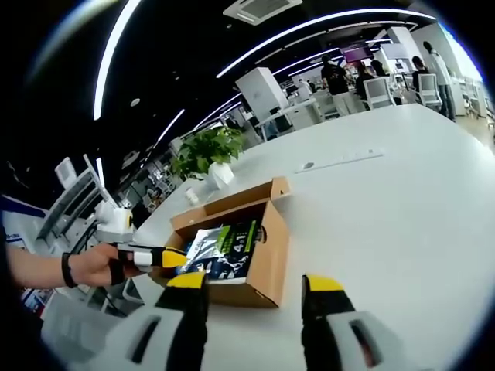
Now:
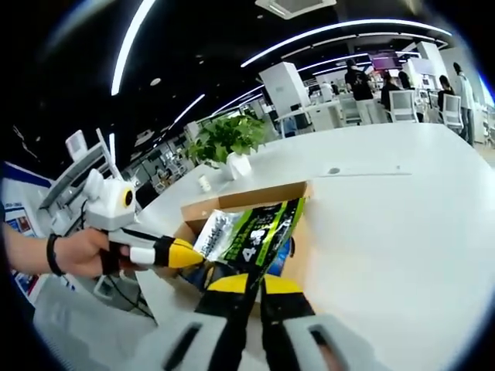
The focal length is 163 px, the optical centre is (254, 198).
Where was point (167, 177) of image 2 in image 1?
[157, 196]
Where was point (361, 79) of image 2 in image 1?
[337, 73]
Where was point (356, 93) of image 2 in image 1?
[331, 89]
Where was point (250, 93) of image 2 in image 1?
[229, 102]
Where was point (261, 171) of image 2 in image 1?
[243, 177]
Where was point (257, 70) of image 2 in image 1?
[233, 79]
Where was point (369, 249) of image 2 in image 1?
[345, 231]
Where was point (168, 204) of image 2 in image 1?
[160, 220]
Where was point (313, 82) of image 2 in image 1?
[290, 83]
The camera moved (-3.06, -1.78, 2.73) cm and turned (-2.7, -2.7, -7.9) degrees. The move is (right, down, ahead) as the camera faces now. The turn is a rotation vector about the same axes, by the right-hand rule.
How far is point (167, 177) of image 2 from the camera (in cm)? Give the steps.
Match in image 1: (157, 196)
Lens distortion: too large to triangulate
Estimated depth ≈ 479.2 cm
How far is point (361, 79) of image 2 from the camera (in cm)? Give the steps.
Match in image 1: (337, 73)
Lens distortion: too large to triangulate
Estimated depth ≈ 159.1 cm
